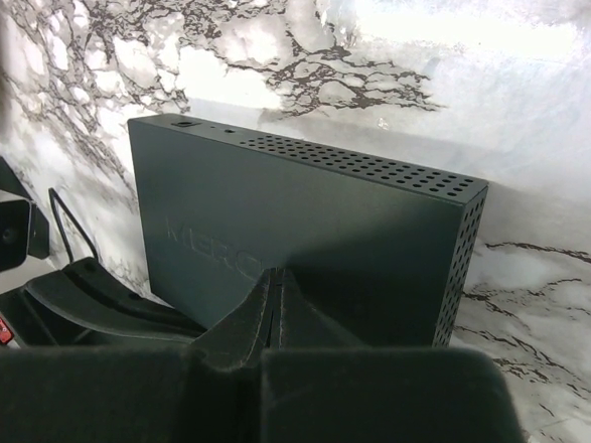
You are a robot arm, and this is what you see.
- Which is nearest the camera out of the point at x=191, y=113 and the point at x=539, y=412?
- the point at x=539, y=412
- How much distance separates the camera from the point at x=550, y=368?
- 4.9 inches
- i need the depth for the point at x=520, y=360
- 5.1 inches
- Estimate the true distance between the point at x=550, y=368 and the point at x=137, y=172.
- 7.4 inches
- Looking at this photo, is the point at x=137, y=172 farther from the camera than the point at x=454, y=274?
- yes
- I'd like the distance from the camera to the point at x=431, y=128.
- 4.9 inches
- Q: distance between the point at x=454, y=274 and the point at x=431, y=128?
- 1.8 inches
